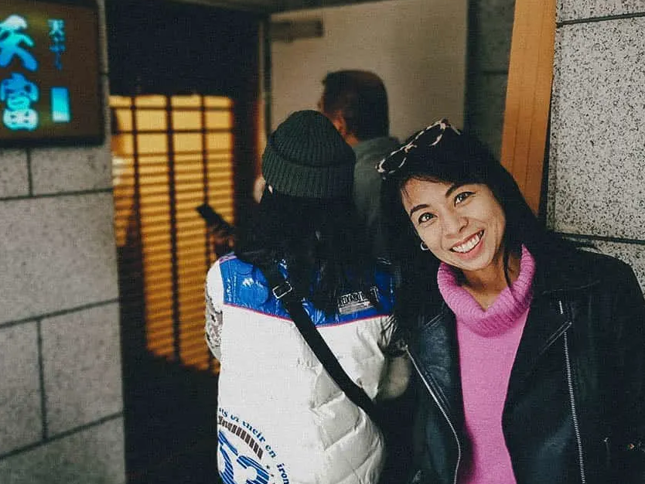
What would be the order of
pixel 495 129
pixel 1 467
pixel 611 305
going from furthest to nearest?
pixel 495 129
pixel 1 467
pixel 611 305

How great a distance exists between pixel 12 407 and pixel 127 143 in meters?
1.56

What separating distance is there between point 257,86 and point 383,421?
9.70 ft

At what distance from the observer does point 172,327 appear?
414cm

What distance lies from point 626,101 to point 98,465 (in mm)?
3049

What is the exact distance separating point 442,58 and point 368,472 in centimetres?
247

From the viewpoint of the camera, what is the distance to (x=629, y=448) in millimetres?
1670

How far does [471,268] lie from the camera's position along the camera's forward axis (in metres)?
1.74

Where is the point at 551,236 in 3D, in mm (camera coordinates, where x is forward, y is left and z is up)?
(1789, -611, 16)

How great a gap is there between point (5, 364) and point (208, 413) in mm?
1696

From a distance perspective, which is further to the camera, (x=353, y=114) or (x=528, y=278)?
(x=353, y=114)

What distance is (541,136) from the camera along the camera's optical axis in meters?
2.19

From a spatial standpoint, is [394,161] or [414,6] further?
[414,6]

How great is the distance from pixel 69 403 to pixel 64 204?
1026 mm

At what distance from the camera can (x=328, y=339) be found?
77.4 inches

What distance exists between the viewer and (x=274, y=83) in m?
4.40

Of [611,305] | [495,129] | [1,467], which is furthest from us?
[495,129]

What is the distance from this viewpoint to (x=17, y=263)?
3055 millimetres

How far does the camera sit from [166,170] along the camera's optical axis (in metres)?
3.99

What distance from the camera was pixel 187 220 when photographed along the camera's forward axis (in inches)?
164

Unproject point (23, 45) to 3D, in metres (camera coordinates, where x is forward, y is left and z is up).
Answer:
(2.91, 1.38, 0.91)

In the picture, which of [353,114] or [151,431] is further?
[151,431]

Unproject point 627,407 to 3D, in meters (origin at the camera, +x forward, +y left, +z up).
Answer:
(1.67, -0.75, -0.40)
